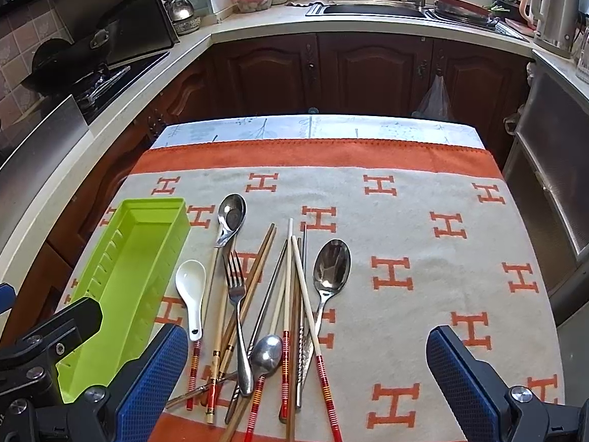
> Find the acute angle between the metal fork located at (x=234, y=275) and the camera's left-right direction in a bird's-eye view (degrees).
78
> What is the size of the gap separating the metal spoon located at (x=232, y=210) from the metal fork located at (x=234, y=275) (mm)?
23
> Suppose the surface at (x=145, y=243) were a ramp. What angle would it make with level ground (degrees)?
1
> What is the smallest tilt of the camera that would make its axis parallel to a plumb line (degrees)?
42
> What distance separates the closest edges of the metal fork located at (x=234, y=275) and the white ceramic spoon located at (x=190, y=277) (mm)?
24
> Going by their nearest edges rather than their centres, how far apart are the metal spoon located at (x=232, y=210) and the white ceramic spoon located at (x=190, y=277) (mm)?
34
